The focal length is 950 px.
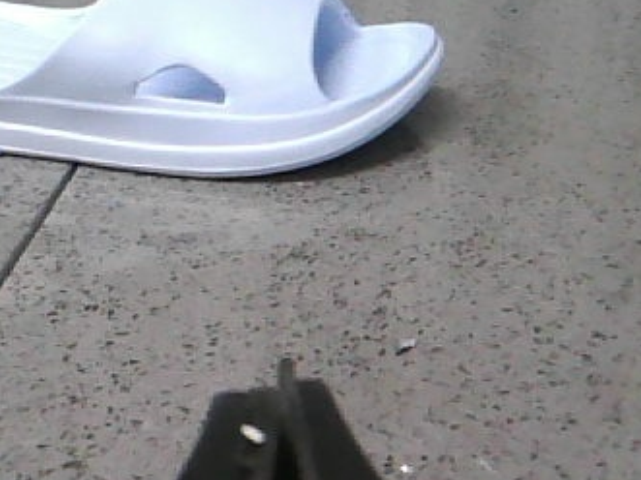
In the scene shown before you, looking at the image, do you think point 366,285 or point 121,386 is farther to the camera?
point 366,285

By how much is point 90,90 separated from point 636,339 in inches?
7.49

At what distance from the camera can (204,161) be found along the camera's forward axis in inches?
12.77

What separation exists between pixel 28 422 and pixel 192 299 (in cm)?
6.1

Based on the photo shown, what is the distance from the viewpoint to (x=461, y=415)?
0.23 metres

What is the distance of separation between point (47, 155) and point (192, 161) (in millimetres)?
56

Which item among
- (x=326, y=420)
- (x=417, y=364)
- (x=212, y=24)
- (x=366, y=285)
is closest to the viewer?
(x=326, y=420)

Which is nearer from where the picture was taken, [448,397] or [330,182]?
[448,397]

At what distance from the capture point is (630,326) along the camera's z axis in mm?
263

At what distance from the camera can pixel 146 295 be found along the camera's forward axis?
26.9 cm

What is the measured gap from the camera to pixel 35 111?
1.081 feet

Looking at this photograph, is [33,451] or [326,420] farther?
[33,451]

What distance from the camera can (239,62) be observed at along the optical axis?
32.6cm

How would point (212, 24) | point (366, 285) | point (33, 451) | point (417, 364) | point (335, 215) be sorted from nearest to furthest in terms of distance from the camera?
point (33, 451), point (417, 364), point (366, 285), point (335, 215), point (212, 24)

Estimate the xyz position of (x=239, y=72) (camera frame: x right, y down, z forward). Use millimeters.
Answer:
(-28, -58, 324)

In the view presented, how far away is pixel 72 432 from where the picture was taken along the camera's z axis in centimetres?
22.2

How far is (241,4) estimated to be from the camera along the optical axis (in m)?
0.34

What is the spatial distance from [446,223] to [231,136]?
7.8cm

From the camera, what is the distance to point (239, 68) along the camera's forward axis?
32.5 cm

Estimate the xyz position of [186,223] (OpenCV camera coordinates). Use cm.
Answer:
(-4.3, -0.5, 30.4)

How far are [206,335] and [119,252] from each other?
0.168 feet

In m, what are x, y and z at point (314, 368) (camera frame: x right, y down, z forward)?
(-0.002, 0.033, 0.244)

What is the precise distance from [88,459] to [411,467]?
0.237 ft
